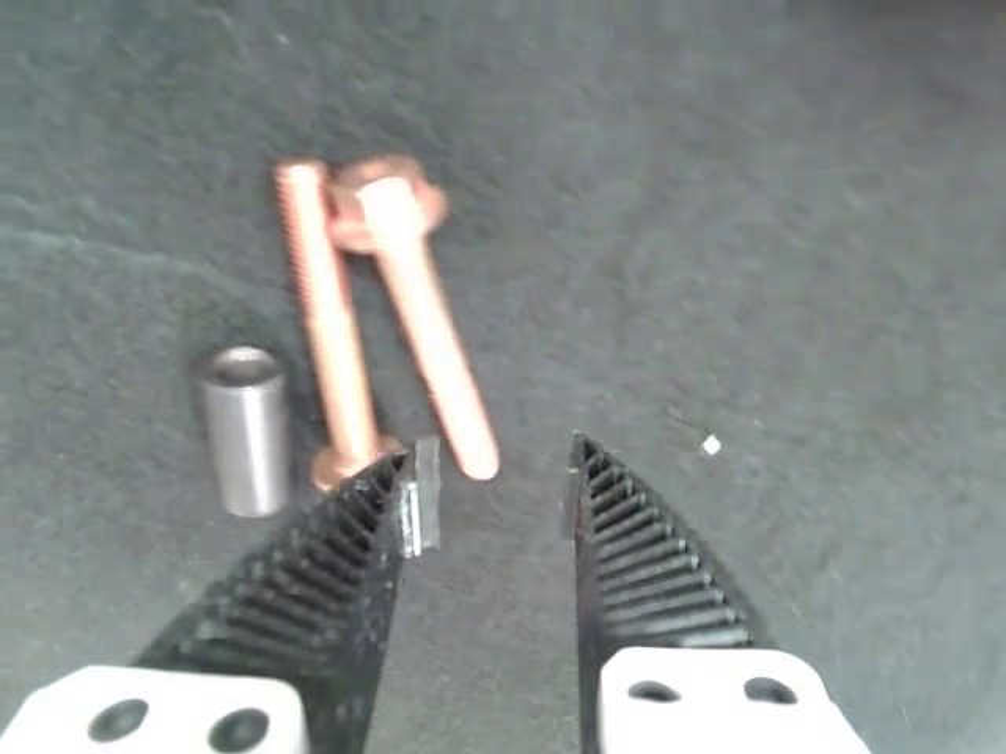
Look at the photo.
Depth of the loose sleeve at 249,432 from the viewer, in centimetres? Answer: 15.4 cm
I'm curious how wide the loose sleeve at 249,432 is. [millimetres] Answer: 18 mm
